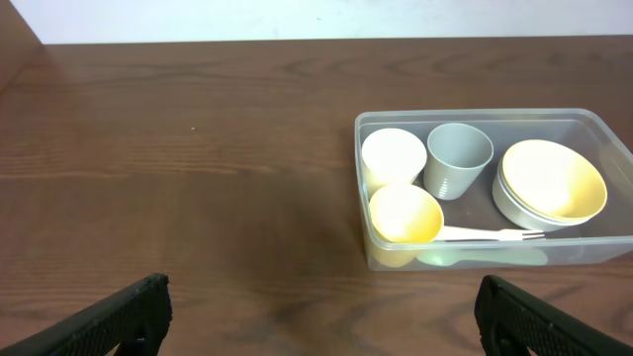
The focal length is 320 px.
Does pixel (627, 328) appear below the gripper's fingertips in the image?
Yes.
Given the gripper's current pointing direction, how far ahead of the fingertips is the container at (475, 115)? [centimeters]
33.0 centimeters along the approach axis.
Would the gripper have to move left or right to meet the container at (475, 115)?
Hmm, right.
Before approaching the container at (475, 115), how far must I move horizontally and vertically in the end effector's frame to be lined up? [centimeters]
Go 19.8 centimeters to the right and 3.5 centimeters down.
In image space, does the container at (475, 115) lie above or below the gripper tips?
The container at (475, 115) appears above the gripper tips in the picture.
